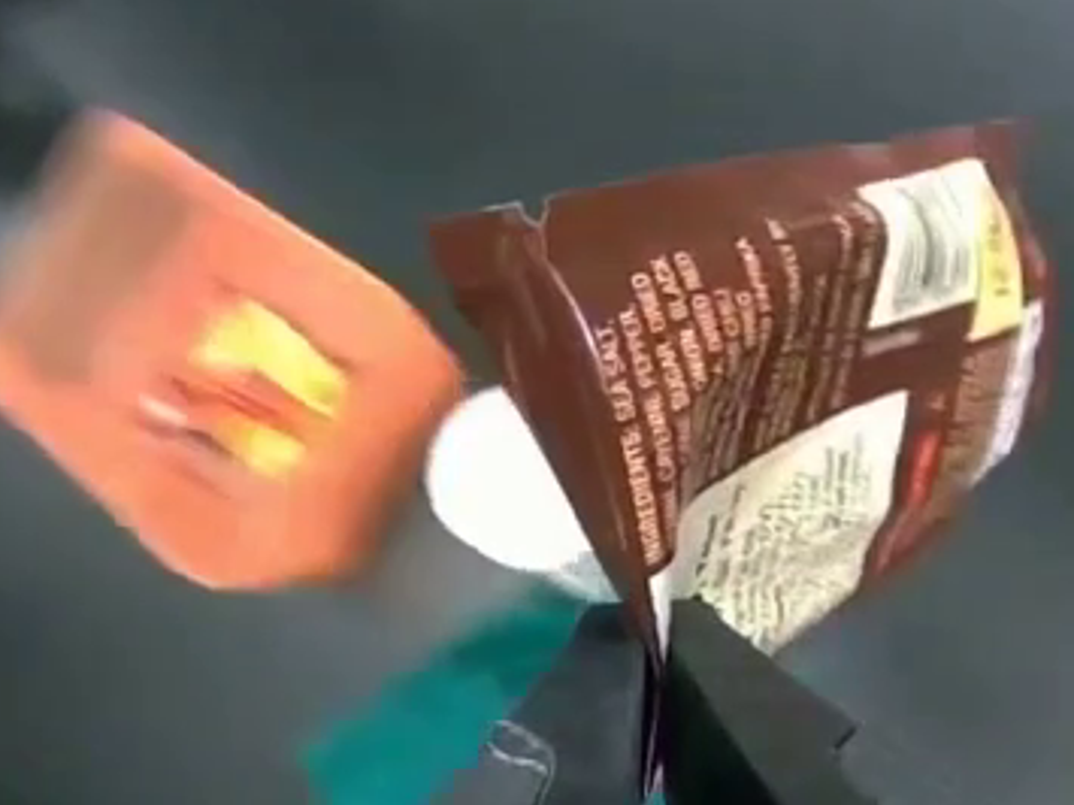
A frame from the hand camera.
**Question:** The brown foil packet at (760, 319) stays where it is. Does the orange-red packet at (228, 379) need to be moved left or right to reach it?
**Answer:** right

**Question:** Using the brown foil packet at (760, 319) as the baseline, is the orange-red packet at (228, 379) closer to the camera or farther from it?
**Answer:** farther

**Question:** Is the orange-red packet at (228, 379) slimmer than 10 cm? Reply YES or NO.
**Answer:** NO

